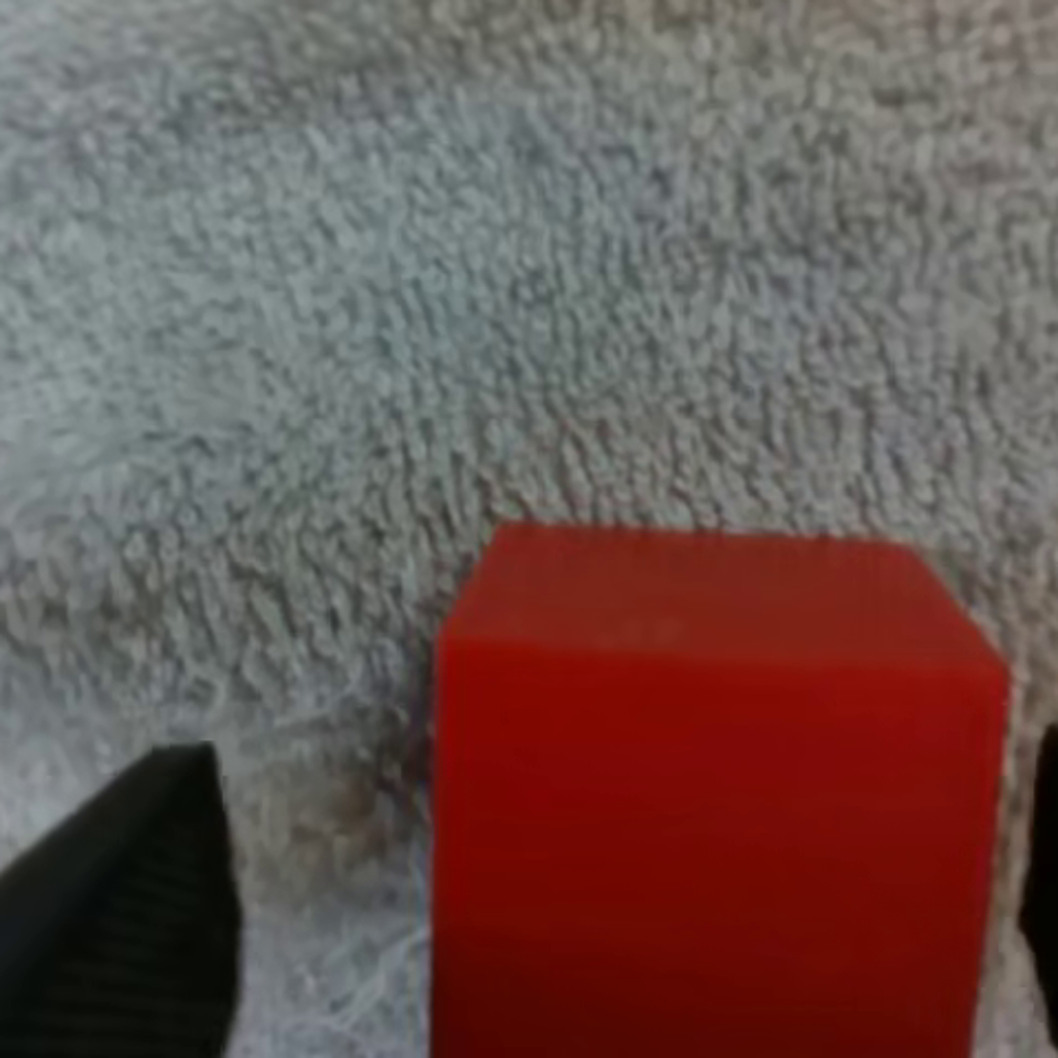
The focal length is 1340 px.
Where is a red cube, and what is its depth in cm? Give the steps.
Position in the image: (719, 748)
Edges: (435, 791), (995, 797)
Size in the image = √((995 − 435)² + (797 − 791)²) = 560 px
True size ≈ 4.0 cm
Distance = focal length × true size / size in the image = 1340 × 4.0 / 560 = 9.6 cm
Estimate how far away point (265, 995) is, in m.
0.142
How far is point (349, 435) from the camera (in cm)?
13.1
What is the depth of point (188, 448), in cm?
13.2
